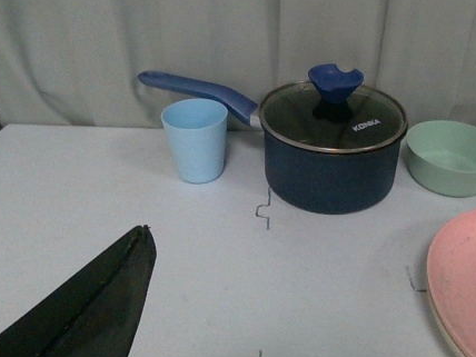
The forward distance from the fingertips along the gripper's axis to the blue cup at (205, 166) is 36.2 cm.
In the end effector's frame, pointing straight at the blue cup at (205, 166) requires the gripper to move down.
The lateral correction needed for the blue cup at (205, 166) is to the left.
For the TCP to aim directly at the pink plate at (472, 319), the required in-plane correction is 14.7 cm right and 24.7 cm down.
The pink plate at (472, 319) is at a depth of 36.7 cm.
